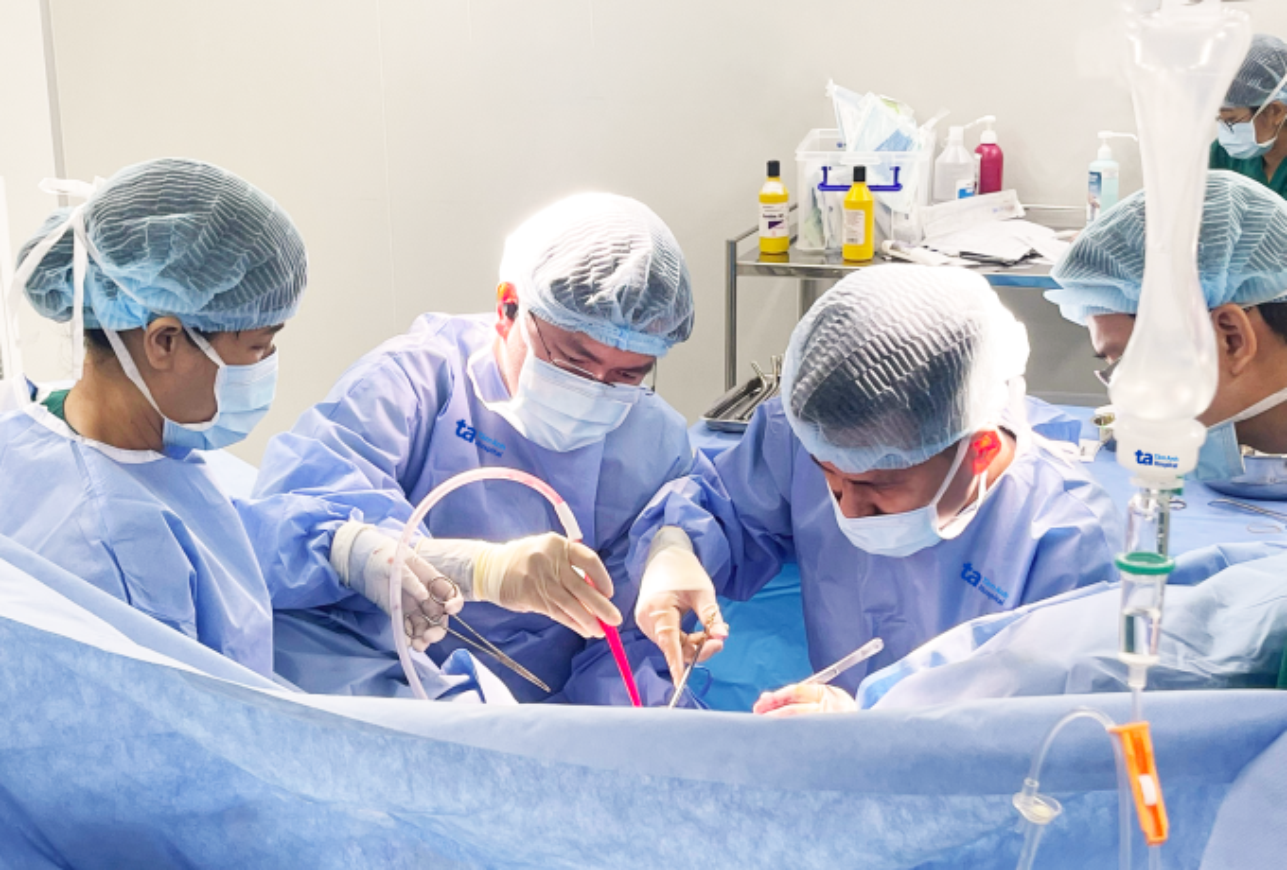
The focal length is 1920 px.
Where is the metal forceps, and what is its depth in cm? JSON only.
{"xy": [479, 638], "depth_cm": 215.1}
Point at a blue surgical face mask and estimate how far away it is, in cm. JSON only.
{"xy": [228, 396], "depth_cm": 186.4}
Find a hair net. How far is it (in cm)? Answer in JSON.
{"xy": [175, 254], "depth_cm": 178.0}
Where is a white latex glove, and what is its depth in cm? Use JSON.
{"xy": [676, 600], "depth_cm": 203.3}
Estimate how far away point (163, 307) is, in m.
1.810
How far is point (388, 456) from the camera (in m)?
2.124
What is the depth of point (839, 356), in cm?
184.9
